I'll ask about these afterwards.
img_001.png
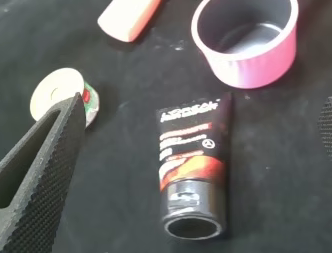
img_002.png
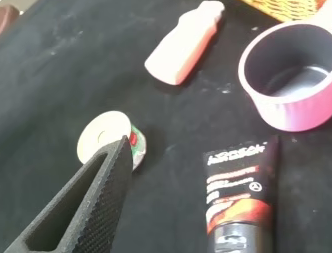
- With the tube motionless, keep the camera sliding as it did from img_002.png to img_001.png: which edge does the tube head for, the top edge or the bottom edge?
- The top edge.
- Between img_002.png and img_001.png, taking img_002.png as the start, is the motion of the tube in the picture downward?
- No.
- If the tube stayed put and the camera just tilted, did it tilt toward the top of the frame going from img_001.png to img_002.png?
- Yes.
